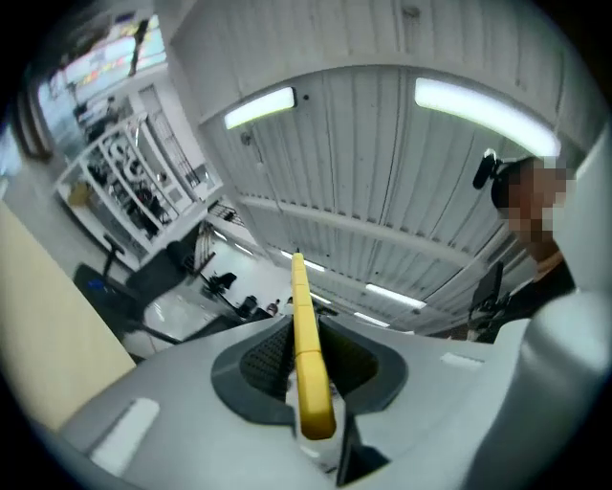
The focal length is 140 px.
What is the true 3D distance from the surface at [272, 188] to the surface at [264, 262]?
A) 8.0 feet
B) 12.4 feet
B) 12.4 feet
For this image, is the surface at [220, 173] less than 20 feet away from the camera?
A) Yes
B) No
A) Yes
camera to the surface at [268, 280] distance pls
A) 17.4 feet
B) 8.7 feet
A) 17.4 feet
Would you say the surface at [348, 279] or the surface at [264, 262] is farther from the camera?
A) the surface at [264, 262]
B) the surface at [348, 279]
A) the surface at [264, 262]
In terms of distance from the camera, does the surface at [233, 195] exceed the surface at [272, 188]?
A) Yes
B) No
A) Yes
